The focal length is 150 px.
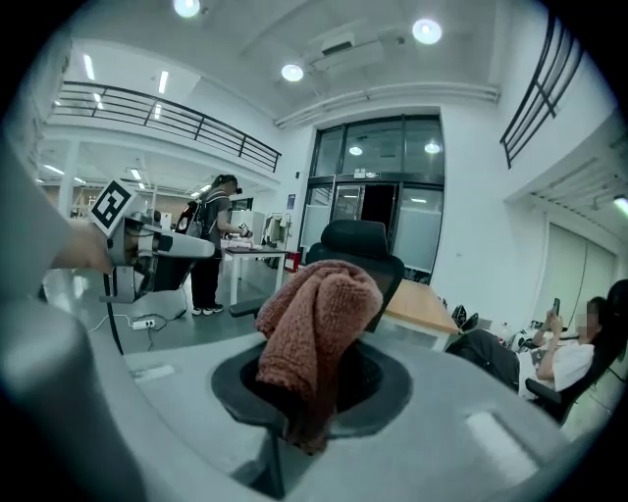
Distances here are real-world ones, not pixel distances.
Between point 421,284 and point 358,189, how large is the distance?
8.923ft

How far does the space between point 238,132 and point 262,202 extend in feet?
7.364

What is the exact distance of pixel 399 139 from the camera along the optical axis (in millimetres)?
2708

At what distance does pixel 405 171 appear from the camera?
2696 mm

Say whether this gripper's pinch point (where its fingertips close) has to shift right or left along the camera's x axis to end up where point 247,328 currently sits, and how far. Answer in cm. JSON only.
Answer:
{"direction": "left", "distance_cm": 66.8}

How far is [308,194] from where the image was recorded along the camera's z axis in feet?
13.342

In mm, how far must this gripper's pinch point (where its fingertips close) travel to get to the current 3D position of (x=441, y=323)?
735

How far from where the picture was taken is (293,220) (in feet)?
12.853

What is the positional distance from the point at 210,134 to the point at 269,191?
2.370 metres

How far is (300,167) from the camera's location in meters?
3.825

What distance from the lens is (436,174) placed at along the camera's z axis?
228.9cm

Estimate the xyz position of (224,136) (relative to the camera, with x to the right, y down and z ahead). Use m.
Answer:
(-2.309, -2.990, 2.840)

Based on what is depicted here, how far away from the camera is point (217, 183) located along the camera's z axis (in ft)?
4.434

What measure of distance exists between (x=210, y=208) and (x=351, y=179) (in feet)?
10.067

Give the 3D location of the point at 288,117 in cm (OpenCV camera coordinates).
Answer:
(-79.5, -416.7, 353.0)

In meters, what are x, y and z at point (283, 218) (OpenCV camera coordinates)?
(-0.861, -0.970, 3.872)

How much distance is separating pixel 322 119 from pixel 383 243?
15.431 ft

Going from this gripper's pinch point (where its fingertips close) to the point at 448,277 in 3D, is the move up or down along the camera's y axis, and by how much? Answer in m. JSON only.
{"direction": "down", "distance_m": 0.364}

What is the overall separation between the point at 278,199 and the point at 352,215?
7.611ft

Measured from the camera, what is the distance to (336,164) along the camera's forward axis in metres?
3.558

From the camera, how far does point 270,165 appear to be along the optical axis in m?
4.129

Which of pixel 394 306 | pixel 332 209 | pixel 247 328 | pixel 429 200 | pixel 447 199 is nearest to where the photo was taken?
pixel 394 306

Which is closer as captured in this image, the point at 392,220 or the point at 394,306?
the point at 394,306

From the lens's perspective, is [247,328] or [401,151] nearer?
[247,328]

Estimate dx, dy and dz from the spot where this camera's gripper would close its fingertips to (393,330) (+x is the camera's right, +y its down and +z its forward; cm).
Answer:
(100.2, 91.7, 152.6)

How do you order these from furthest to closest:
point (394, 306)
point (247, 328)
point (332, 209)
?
point (332, 209)
point (247, 328)
point (394, 306)

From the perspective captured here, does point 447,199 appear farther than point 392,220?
No
